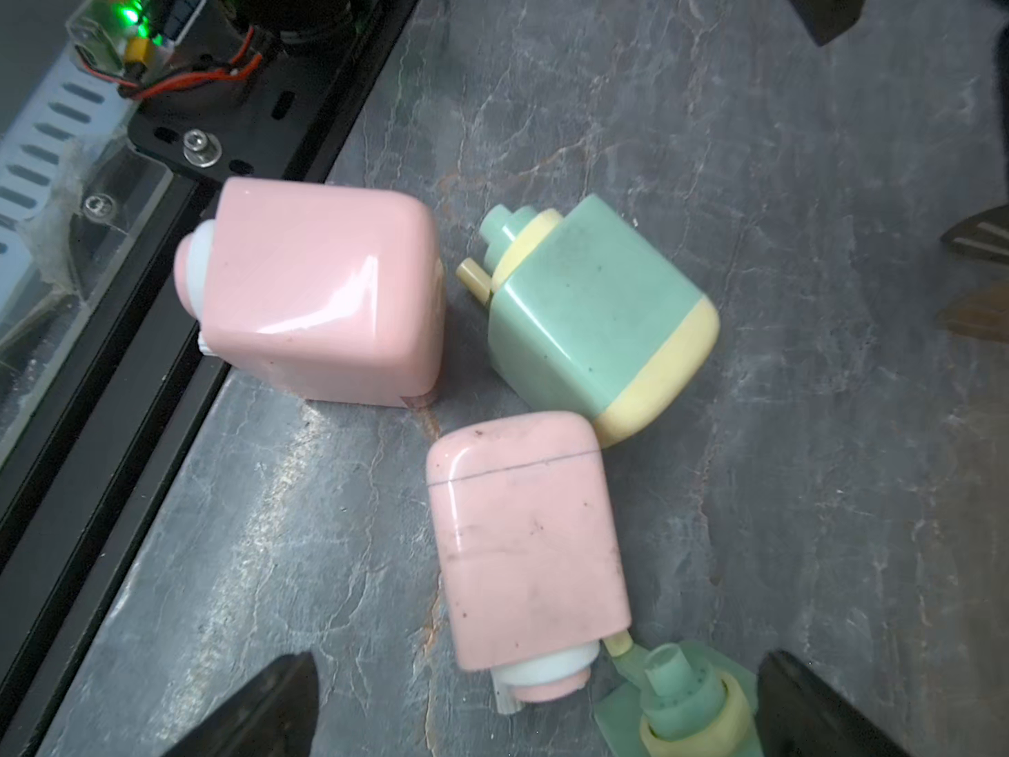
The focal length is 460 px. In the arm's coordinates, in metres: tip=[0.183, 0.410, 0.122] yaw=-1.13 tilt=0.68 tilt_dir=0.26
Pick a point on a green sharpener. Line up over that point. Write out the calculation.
Green sharpener: pixel (682, 718)
Where the gripper would land: (520, 635)
Error right in the image ≈ 0.051 m
Error up in the image ≈ -0.025 m
Image right, in the arm's axes = (cos(yaw), sin(yaw)) = (cos(-1.13), sin(-1.13)) = (0.427, -0.904)
Image up, in the arm's axes = (-sin(yaw), cos(yaw)) = (0.904, 0.427)
Move = error right * image right + error up * image up = 0.051 * (0.427, -0.904) + (-0.025) * (0.904, 0.427) = (-0.001, -0.057) m
Target = tip + move = (0.183, 0.410) + (-0.001, -0.057) = (0.182, 0.353) m
Length of the move = sqrt((-0.001)^2 + (-0.057)^2) = 0.057 m
Lined up already (within 0.02 m)? 0.057 >= 0.02, so no
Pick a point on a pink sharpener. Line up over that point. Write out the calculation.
Pink sharpener: pixel (524, 545)
Where the gripper would land: (520, 635)
Error right in the image ≈ 0.001 m
Error up in the image ≈ 0.023 m
Image right, in the arm's axes = (cos(yaw), sin(yaw)) = (cos(-1.13), sin(-1.13)) = (0.427, -0.904)
Image up, in the arm's axes = (-sin(yaw), cos(yaw)) = (0.904, 0.427)
Move = error right * image right + error up * image up = 0.001 * (0.427, -0.904) + 0.023 * (0.904, 0.427) = (0.021, 0.009) m
Target = tip + move = (0.183, 0.410) + (0.021, 0.009) = (0.204, 0.419) m
Length of the move = sqrt(0.021^2 + 0.009^2) = 0.023 m
Lined up already (within 0.02 m)? 0.023 >= 0.02, so no
